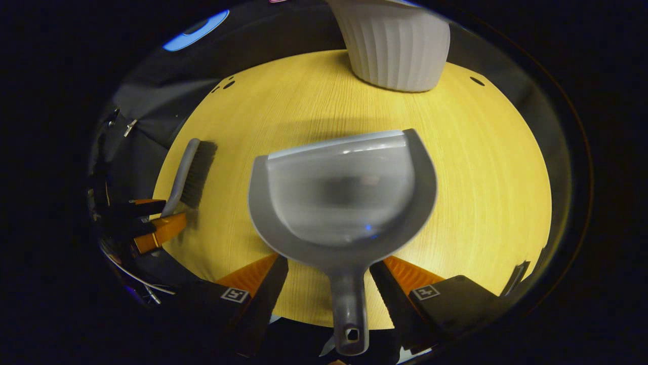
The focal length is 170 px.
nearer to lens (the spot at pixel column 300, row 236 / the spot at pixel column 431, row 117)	spot at pixel column 300, row 236
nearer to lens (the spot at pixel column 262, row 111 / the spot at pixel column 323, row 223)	spot at pixel column 323, row 223
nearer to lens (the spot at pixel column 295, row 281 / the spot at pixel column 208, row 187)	spot at pixel column 295, row 281
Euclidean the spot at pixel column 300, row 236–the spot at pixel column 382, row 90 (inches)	11
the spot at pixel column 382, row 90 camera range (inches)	8
